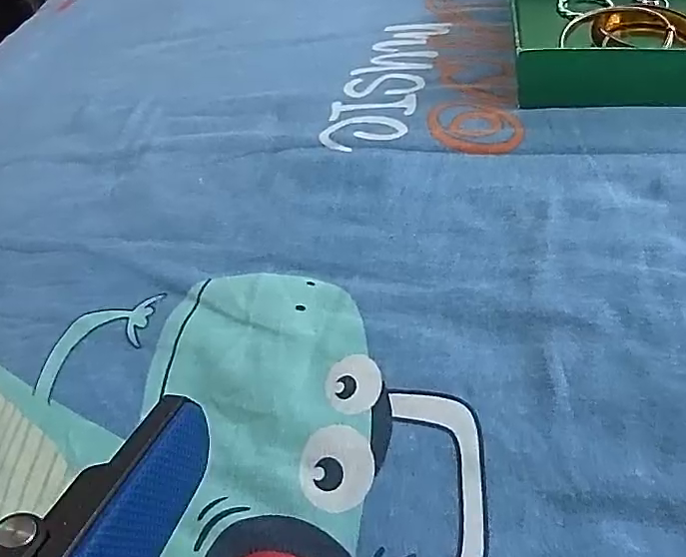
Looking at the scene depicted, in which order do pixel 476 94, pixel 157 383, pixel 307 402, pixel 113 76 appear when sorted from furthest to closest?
pixel 113 76, pixel 476 94, pixel 157 383, pixel 307 402

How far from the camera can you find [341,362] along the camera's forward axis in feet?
0.771

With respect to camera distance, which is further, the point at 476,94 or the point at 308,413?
the point at 476,94

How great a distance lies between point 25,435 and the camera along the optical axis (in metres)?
0.253

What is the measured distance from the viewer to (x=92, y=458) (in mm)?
235

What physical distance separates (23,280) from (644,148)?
1.124 ft

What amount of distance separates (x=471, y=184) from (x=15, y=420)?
24.7cm

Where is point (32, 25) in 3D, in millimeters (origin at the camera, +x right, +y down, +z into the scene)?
(-445, -325, 720)

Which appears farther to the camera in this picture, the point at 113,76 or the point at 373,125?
the point at 113,76

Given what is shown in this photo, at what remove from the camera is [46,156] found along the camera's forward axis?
0.411 meters

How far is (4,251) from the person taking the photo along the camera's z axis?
0.348 meters

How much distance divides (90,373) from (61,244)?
103 millimetres

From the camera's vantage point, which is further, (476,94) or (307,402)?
(476,94)

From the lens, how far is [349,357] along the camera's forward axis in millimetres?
235

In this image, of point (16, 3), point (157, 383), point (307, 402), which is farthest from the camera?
point (16, 3)

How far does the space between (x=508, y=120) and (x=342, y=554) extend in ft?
0.740

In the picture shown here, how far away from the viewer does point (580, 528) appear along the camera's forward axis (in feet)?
0.567

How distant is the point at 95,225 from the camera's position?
333 millimetres

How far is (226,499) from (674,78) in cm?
28.8

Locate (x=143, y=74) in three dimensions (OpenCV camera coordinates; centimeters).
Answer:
(-16.7, -15.8, 46.0)

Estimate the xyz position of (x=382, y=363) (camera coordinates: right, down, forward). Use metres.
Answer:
(0.014, 0.032, 0.230)

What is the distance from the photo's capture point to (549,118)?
298 millimetres

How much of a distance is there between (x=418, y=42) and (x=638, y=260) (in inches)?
8.91
